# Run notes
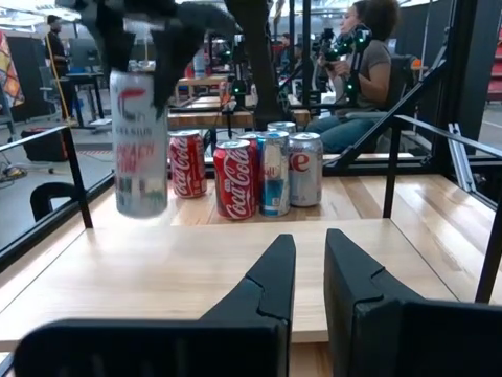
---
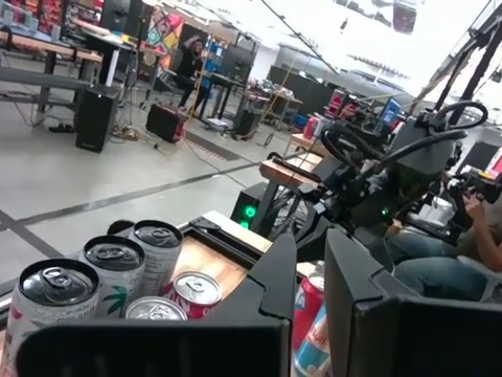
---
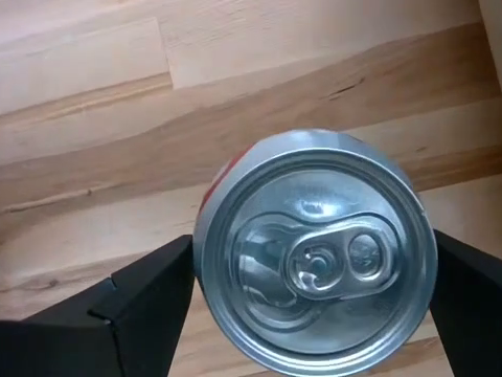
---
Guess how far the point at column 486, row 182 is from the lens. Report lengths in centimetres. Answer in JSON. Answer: {"answer_cm": 19.4}
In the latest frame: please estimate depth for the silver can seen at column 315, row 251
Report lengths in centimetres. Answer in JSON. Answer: {"answer_cm": 8.7}
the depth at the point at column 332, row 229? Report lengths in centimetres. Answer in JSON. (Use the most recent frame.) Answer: {"answer_cm": 8.6}
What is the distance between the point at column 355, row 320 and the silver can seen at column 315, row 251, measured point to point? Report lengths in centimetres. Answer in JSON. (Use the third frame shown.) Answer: {"answer_cm": 2.1}
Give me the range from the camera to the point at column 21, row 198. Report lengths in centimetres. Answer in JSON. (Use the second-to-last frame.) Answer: {"answer_cm": 233.6}
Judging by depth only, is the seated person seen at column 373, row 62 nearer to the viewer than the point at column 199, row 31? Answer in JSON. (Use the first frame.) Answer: {"answer": false}
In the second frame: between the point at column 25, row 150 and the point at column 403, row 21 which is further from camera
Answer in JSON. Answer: {"answer": "point at column 403, row 21"}
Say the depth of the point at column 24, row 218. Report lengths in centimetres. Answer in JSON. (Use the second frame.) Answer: {"answer_cm": 213.4}
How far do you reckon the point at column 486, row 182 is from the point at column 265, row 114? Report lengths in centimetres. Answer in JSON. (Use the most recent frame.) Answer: {"answer_cm": 13.6}
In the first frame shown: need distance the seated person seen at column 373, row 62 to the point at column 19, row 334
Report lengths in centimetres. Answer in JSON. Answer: {"answer_cm": 190.7}
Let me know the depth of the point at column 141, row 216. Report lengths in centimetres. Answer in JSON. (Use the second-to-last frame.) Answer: {"answer_cm": 266.1}
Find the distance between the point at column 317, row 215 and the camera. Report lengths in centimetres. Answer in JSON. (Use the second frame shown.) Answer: {"answer_cm": 43.1}
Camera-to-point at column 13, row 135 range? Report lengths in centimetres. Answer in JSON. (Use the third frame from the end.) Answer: {"answer_cm": 453.8}
